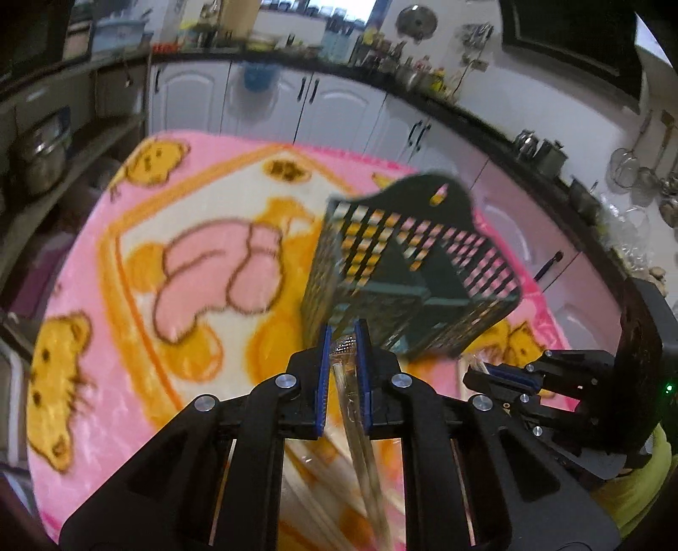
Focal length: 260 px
Q1. Does the camera see pixel [239, 316] from a shorter distance than pixel [324, 206]?
(A) Yes
(B) No
A1. A

Q2. what is distance of pixel [430, 307] to the camera
(A) 0.379 m
(B) 0.178 m
A2. B

Q3. If you measured from the camera, would pixel [359, 91] or pixel [526, 339] be closer?
(A) pixel [526, 339]
(B) pixel [359, 91]
A3. A

Q4. Please tell me the depth of pixel [307, 221] as seen from the camera.
(A) 0.581 m
(B) 0.351 m
(C) 0.960 m
A4. B

